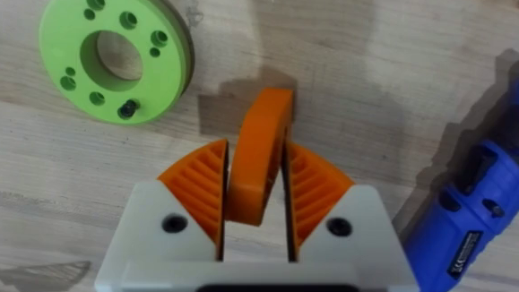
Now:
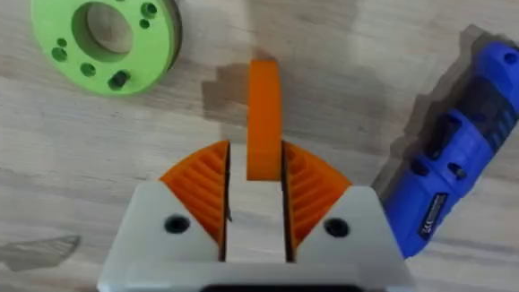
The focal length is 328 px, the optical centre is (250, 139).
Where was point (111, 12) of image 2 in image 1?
[121, 40]
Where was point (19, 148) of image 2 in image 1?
[29, 173]
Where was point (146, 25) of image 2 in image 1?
[157, 53]
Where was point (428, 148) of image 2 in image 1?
[459, 180]
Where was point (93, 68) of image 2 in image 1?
[102, 97]
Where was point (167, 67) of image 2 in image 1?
[178, 96]
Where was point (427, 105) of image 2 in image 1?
[457, 134]
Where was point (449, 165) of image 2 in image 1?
[484, 201]
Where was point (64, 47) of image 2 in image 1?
[73, 76]
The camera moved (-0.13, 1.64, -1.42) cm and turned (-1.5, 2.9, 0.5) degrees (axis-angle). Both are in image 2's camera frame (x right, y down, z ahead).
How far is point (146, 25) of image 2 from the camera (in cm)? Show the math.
Same point in image 1: (157, 53)
Lens distortion: small
With the camera's turn undone = (157, 53) rotated by (1.5, -2.9, -0.5) degrees = (137, 43)
Parallax in y = 43 - 25 = 18 px
Pixels from centre = 43 - 139 = -96 px
Depth = (focal length · move down - pixels from centre · move ahead) / parallax = (328 · 1.64 - (-96) · (-1.42)) / 18 = (537.92 - 136.32) / 18 = 401.6 / 18 = 22.3 cm
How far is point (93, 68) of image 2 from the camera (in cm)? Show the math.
Same point in image 1: (102, 97)
Lens distortion: small
With the camera's turn undone = (102, 97) rotated by (1.5, -2.9, -0.5) degrees = (81, 88)
Parallax in y = 88 - 68 = 20 px
Pixels from centre = 88 - 139 = -51 px
Depth = (focal length · move down - pixels from centre · move ahead) / parallax = (328 · 1.64 - (-51) · (-1.42)) / 20 = (537.92 - 72.42) / 20 = 465.5 / 20 = 23.3 cm
